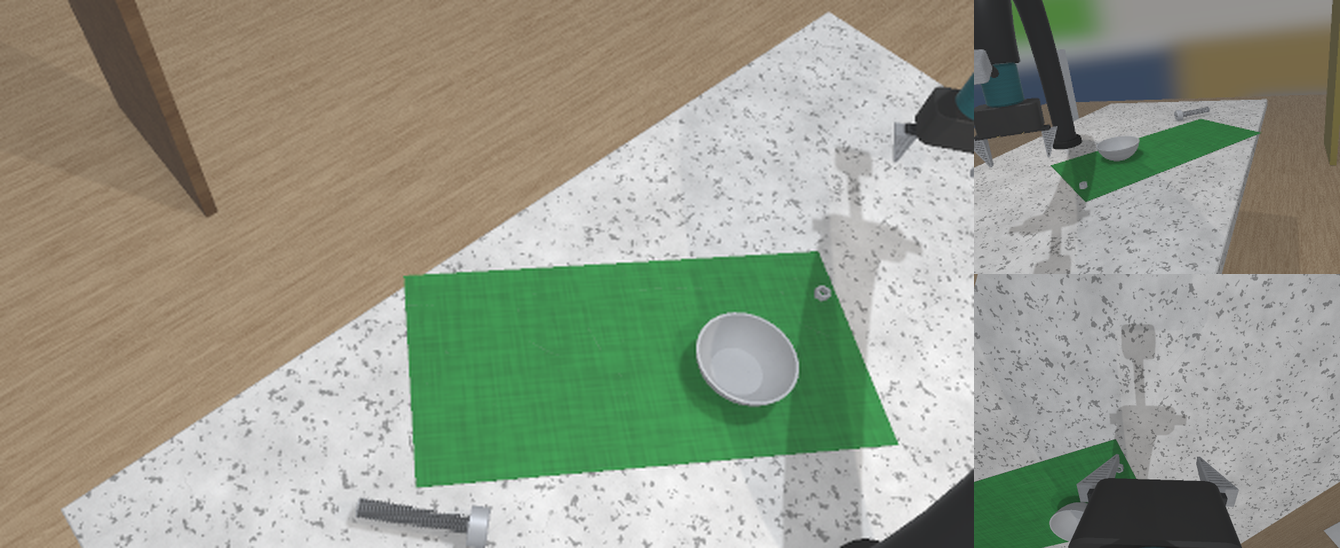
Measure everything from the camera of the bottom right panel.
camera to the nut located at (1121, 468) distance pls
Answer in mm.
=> 325 mm.
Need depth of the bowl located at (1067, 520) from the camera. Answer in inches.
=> 14.9 in.
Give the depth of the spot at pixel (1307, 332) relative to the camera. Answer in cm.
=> 23.8 cm.
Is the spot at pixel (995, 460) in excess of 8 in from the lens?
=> Yes.
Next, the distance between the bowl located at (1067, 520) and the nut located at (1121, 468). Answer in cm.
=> 20.6 cm.
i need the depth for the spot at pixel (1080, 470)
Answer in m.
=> 0.338 m.
